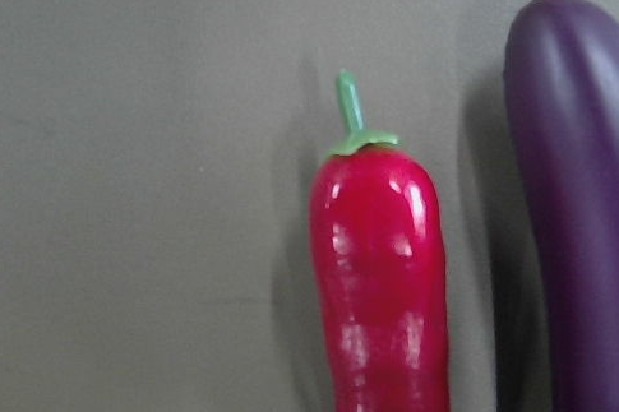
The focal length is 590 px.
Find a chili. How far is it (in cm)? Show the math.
Position in the image: (379, 336)
Edge pixels: (320, 305), (446, 295)
Apparent size = sqrt((446 - 320)**2 + (305 - 295)**2) = 126 px
Physical size ~ 3.2 cm
Distance = focal length * physical size / apparent size = 590 * 3.2 / 126 = 15.0 cm
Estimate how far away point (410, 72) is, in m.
0.17
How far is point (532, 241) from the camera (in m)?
0.17
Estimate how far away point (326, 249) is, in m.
0.15
